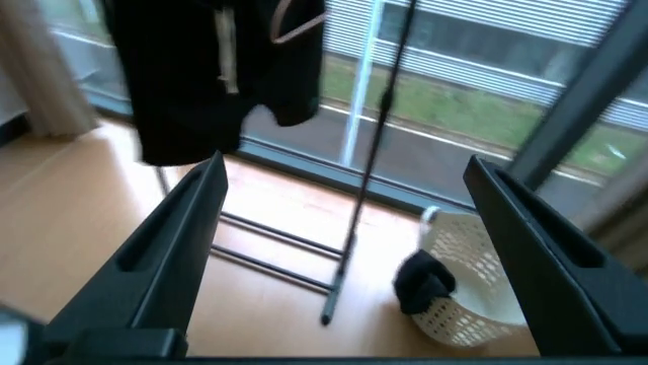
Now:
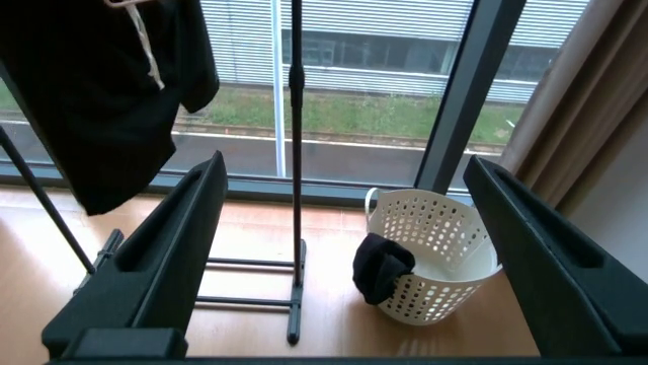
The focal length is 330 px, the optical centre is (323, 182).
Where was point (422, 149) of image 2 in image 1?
[502, 157]
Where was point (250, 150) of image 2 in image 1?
[325, 125]
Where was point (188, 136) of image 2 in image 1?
hidden
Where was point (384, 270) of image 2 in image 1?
[424, 288]
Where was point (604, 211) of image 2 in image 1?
out of view
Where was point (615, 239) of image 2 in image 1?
out of view
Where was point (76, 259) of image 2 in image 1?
[163, 195]
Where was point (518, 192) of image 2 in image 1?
on the gripper
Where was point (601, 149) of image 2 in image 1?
out of view
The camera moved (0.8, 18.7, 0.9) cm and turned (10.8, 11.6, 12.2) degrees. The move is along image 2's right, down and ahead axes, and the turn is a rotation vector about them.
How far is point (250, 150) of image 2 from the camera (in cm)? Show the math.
Match in image 1: (325, 125)
Lens distortion: small
With the camera's turn undone = (325, 125) rotated by (-10.8, -11.6, -12.2) degrees = (252, 195)
Disparity in y = 195 − 150 = 45 px
Pixels from centre = 195 − 182 = 13 px
Depth = (focal length × move down − pixels from centre × move ahead) ÷ disparity = (330 × 18.7 − 13 × 0.9) ÷ 45 = (6171 − 11.7) ÷ 45 = 6159.3 ÷ 45 = 136.9 cm
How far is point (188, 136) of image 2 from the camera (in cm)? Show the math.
Match in image 1: hidden, so can't triangulate
Estimated depth ≈ 130.7 cm
